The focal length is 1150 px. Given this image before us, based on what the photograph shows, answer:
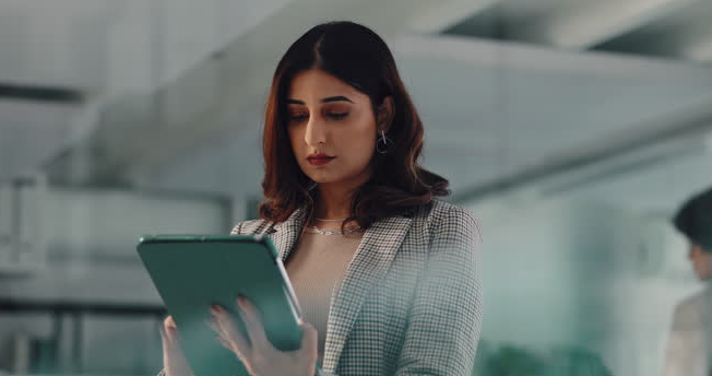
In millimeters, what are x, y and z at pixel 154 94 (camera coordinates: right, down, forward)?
(-586, -272, 3346)

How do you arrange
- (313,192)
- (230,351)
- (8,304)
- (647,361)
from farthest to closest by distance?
(647,361) > (8,304) > (313,192) > (230,351)

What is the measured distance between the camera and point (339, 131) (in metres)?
1.50

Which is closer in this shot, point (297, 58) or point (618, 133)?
point (297, 58)

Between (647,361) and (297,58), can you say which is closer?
(297,58)

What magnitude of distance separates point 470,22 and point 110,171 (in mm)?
1259

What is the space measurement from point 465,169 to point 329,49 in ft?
7.22

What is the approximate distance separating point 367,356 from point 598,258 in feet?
8.19

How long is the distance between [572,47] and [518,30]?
202mm

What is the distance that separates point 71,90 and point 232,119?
471mm

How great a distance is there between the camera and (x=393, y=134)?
5.09 ft

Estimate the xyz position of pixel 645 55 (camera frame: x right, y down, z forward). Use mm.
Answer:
(979, -448, 3920)

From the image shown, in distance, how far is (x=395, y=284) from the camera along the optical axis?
142cm

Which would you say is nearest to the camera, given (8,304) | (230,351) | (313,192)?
(230,351)

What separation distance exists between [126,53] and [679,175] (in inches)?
73.9

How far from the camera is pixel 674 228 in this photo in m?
3.92

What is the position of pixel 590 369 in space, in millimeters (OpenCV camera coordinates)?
(754, 586, 3721)

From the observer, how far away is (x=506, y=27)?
377 centimetres

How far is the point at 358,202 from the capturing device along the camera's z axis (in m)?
1.53

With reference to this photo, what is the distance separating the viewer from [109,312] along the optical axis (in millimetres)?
3239

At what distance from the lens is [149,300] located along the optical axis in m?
3.26

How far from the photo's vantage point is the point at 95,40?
333 centimetres
